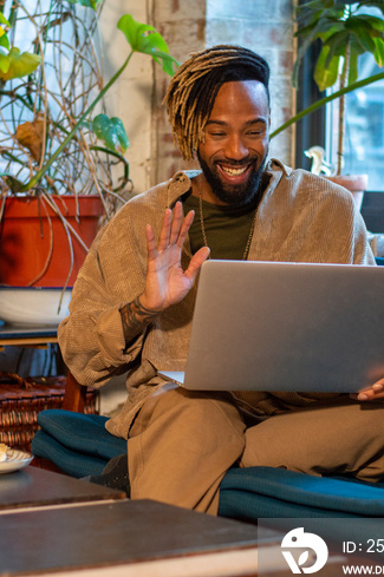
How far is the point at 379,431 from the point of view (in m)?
1.88

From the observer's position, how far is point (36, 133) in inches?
110

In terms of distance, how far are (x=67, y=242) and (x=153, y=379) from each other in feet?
2.54

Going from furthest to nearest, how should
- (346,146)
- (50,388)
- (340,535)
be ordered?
(346,146)
(50,388)
(340,535)

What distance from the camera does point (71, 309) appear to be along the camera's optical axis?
2.12m

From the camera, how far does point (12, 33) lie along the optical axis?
9.90 ft

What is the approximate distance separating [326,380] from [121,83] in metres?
1.86

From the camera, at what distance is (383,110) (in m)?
3.15

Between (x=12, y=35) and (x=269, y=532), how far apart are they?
7.24ft

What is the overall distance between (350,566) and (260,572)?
25.0 inches

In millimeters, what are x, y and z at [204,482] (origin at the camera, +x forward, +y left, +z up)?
(1810, -23, -337)

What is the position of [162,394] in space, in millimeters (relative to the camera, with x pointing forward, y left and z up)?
(1928, 55, -198)

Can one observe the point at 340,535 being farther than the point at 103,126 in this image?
No

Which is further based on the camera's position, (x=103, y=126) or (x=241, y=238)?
(x=103, y=126)

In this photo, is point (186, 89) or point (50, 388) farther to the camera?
point (50, 388)

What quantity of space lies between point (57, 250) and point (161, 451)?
1.04 meters

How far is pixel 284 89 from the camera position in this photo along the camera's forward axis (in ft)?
10.8

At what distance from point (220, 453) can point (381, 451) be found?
1.03 feet

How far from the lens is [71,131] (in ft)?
8.99

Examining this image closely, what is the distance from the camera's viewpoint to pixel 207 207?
7.26 ft

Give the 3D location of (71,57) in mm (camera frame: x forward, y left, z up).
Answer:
(3182, 376, 722)

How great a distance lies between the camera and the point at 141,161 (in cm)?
337

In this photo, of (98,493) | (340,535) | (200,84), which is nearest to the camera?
(98,493)
